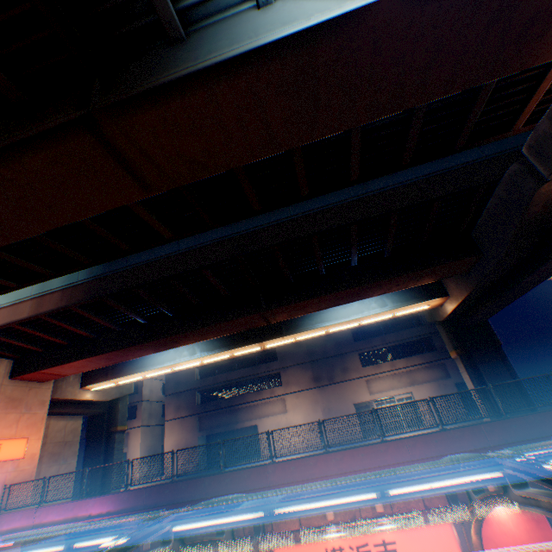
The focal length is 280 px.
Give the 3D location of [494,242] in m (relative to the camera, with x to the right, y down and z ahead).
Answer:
(9.72, -1.48, 12.27)

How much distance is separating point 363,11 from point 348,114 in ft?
5.44

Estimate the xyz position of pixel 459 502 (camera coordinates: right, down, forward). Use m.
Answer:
(6.22, 7.68, 9.36)

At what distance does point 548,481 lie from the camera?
4.02 meters

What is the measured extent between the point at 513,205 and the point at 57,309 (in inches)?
810

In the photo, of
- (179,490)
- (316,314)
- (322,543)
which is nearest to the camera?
(322,543)

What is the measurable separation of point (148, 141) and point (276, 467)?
43.2 feet

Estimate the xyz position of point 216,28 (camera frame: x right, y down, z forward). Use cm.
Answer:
(-112, -463, 518)

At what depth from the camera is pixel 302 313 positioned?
16.0m

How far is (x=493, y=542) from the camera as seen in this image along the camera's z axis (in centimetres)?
952

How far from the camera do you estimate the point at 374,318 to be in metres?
19.5

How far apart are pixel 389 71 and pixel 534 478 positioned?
7.31m

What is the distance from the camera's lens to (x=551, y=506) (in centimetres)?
416

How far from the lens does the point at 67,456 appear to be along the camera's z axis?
21.6 meters

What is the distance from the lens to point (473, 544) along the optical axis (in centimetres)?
835

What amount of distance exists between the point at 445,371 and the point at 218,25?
3517 centimetres

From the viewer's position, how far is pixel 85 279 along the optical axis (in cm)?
1396

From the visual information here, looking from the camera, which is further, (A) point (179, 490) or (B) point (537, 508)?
(A) point (179, 490)

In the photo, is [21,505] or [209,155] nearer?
[209,155]

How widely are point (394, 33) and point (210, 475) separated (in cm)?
1619

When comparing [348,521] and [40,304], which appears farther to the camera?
[40,304]

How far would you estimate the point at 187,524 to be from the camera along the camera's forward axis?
5938 mm

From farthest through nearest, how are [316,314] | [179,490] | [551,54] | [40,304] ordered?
[316,314]
[40,304]
[179,490]
[551,54]
